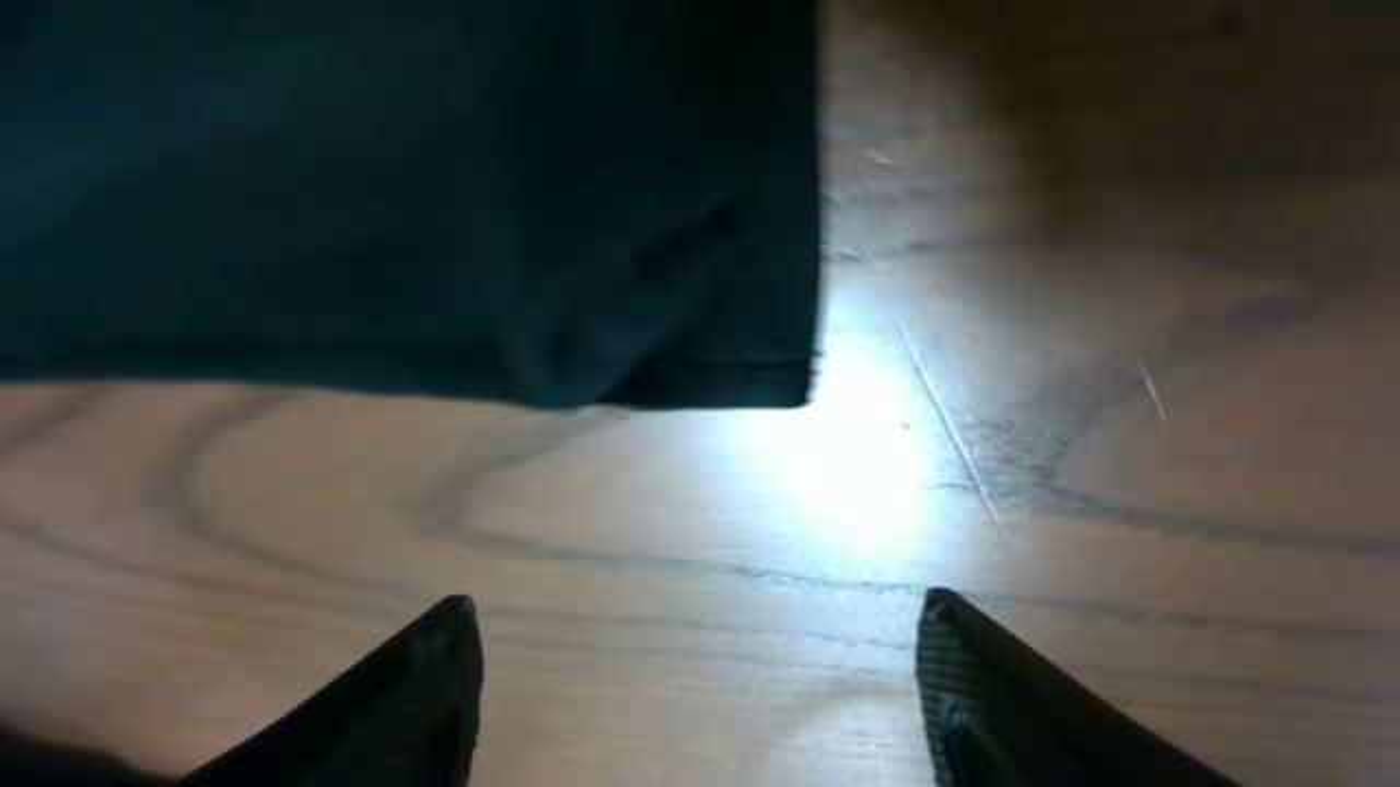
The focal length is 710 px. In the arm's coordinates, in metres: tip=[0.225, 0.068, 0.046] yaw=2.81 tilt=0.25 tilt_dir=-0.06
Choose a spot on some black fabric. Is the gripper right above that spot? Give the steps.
Black fabric: pixel (449, 197)
Going straight down, the gripper lands at: (765, 423)
Gap right in the image: about -0.063 m
Gap up in the image: about 0.043 m
Image right, in the arm's axes = (cos(yaw), sin(yaw)) = (cos(2.81), sin(2.81)) = (-0.946, 0.326)
Image up, in the arm's axes = (-sin(yaw), cos(yaw)) = (-0.326, -0.946)
Move = gap right * image right + gap up * image up = -0.063 * (-0.946, 0.326) + 0.043 * (-0.326, -0.946) = (0.046, -0.061) m
Target = tip + move = (0.225, 0.068) + (0.046, -0.061) = (0.271, 0.007) m
Distance to move = sqrt(0.046^2 + (-0.061)^2) = 0.076 m
Lined up (within 0.02 m)? 0.076 >= 0.02, so no
